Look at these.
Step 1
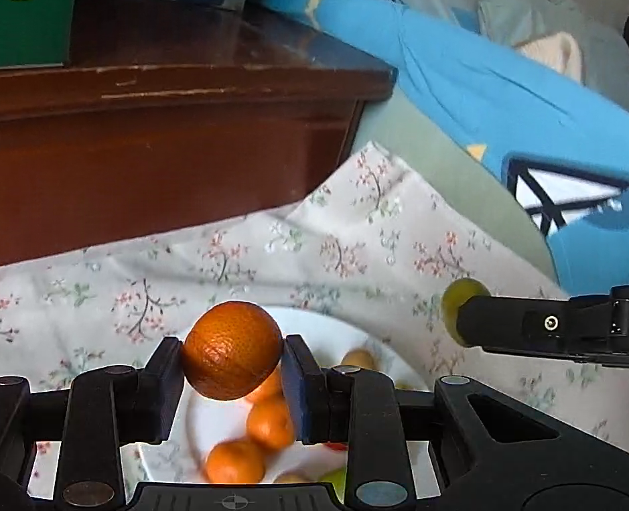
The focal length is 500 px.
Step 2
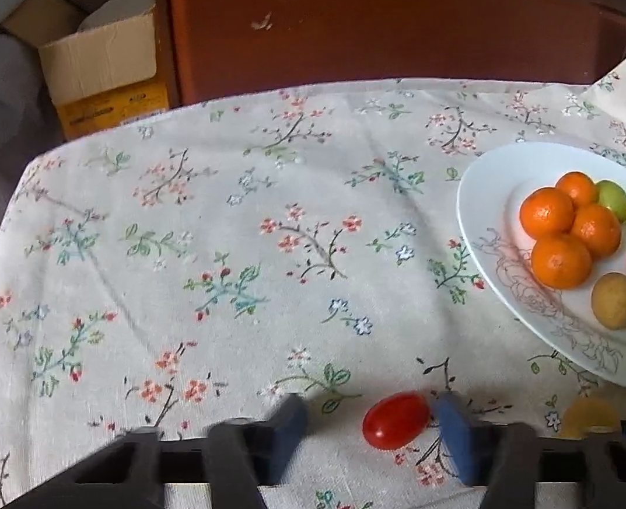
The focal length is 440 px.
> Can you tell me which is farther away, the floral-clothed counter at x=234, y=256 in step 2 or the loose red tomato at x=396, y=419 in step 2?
floral-clothed counter
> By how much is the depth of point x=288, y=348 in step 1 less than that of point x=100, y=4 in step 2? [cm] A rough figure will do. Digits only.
41
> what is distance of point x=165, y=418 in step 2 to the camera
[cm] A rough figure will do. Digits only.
17
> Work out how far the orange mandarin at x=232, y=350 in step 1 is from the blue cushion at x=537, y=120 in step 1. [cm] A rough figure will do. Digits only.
34
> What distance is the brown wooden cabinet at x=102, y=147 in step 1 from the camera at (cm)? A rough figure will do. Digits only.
32
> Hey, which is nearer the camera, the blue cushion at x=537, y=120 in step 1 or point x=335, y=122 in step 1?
blue cushion at x=537, y=120 in step 1
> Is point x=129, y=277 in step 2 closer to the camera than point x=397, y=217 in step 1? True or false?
True.
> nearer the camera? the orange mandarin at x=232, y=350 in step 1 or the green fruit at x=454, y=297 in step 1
orange mandarin
